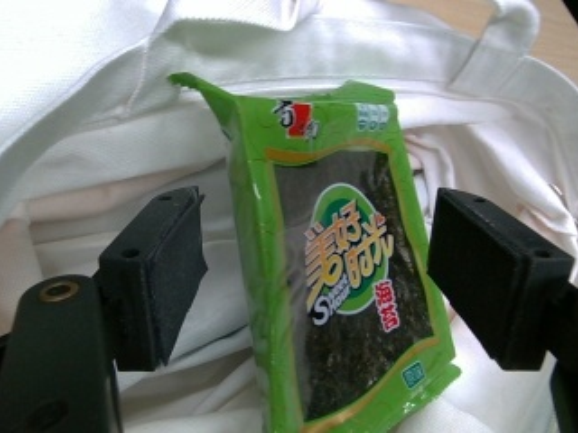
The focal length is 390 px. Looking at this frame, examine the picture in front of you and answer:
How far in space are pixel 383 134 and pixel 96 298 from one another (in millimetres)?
143

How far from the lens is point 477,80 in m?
0.20

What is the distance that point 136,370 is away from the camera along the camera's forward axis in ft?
0.25

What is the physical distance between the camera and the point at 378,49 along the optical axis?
18.4 cm

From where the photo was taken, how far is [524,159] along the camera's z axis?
0.714ft

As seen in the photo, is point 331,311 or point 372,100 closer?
point 331,311

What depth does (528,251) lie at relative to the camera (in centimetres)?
7.5

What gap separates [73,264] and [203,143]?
0.227 ft

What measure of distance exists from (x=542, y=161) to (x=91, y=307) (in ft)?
0.78

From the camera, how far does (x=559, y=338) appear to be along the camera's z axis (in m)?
0.07

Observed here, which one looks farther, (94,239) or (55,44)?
(94,239)

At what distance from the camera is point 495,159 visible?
22.0cm

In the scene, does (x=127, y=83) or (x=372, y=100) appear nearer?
(x=127, y=83)

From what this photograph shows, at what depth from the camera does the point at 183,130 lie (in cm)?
14.9

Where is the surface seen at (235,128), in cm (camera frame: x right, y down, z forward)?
(-1.6, -2.6, 11.8)

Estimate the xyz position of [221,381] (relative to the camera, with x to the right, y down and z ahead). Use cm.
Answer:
(-2.8, 6.9, 16.4)

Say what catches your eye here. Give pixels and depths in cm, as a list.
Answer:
- white cloth tote bag [46,89]: 10.5 cm
- green seaweed snack packet [344,262]: 15.2 cm

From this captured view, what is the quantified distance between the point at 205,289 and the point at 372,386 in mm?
79
